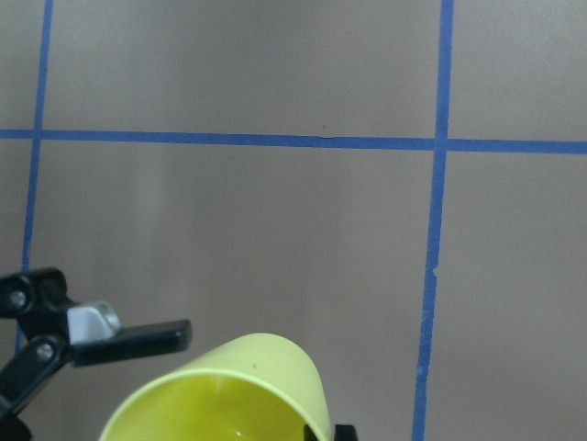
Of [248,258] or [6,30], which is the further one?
[6,30]

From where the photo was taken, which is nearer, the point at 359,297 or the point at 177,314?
the point at 359,297

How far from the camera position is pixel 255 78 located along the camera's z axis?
38.2 cm

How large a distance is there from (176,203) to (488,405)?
12.35 inches

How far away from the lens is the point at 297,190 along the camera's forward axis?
1.214ft

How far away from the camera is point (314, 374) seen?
0.201 m

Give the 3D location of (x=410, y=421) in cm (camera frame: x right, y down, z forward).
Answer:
(9.5, 16.4, 34.3)

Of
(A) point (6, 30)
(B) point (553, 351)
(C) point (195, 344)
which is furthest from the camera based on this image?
(A) point (6, 30)

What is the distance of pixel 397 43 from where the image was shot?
0.356 meters

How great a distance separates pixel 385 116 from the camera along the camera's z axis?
35.6 centimetres

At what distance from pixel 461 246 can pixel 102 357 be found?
0.268m

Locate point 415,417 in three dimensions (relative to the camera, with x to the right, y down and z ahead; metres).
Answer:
(0.098, 0.161, 0.342)

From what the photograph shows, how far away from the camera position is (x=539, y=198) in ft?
1.077

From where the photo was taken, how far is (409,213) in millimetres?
349

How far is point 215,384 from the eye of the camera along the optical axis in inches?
8.39

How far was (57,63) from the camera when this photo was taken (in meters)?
0.428

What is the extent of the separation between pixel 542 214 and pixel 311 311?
0.654ft

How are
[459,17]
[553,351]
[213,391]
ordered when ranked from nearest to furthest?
[213,391] → [553,351] → [459,17]

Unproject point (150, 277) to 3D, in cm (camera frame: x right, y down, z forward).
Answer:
(-13.4, 5.5, 39.8)

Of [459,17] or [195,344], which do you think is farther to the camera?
[195,344]

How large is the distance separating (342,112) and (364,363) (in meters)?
0.213

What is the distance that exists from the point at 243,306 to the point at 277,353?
0.191 m

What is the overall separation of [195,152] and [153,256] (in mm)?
106
